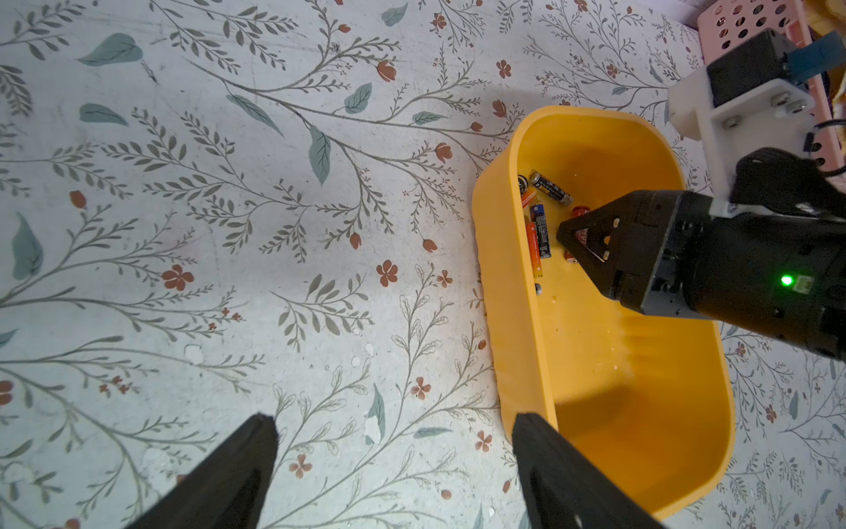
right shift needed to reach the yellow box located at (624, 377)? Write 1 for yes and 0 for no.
1
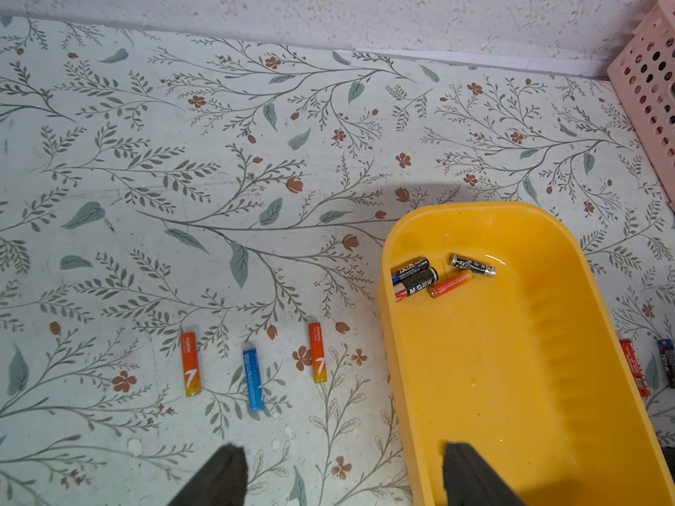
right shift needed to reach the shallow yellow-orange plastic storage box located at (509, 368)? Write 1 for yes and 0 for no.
1
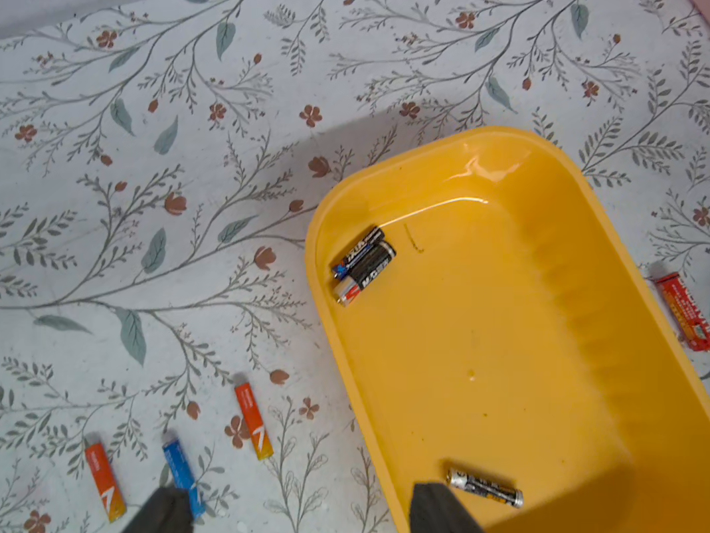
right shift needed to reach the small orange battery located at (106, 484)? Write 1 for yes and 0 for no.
0
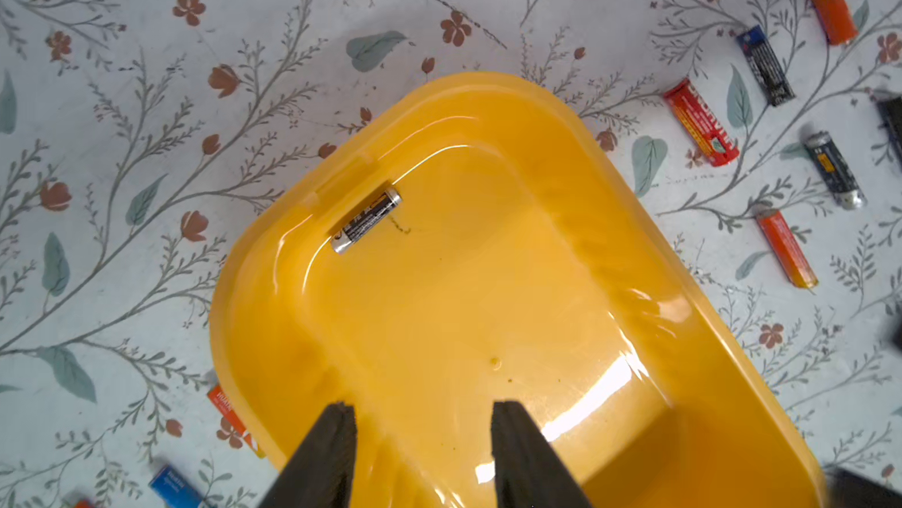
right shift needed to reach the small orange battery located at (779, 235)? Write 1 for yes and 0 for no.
1
